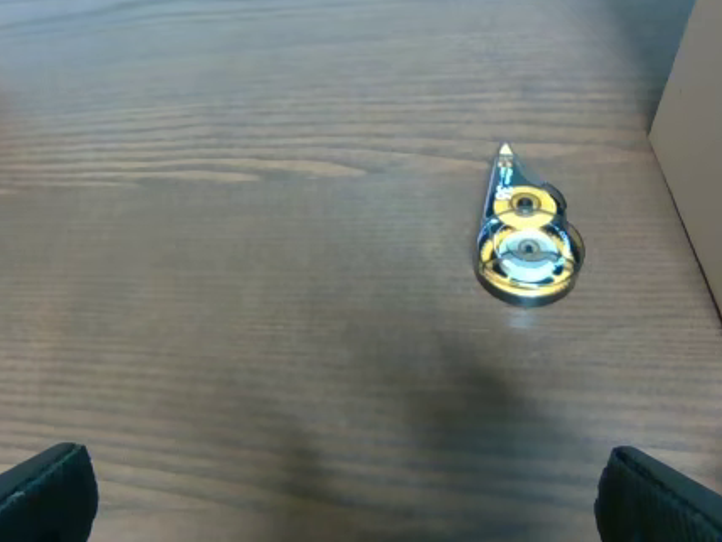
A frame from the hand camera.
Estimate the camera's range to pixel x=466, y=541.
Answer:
~18.7 cm.
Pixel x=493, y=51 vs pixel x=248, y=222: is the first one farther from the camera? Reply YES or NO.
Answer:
YES.
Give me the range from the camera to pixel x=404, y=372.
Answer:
~23.0 cm.
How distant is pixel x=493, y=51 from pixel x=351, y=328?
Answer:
~23.1 cm.
